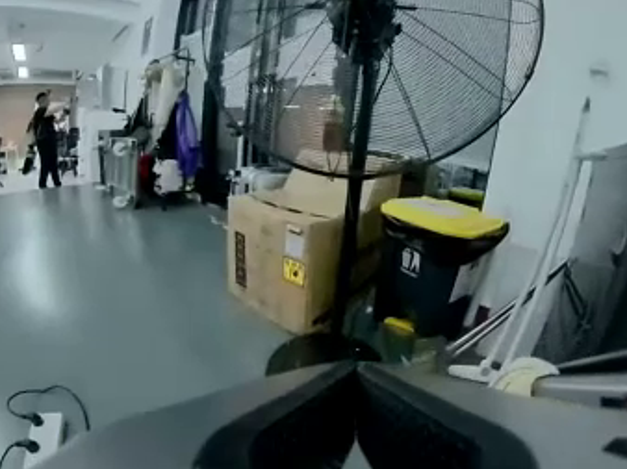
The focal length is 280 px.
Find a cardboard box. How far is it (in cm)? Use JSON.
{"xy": [284, 234], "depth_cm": 96.6}
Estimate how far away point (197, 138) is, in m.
2.49
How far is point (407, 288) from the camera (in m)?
1.06
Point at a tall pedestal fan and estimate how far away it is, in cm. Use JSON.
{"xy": [375, 15], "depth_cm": 51.0}
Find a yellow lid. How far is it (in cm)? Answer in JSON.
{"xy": [440, 217], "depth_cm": 90.1}
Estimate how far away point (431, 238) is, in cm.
91.3
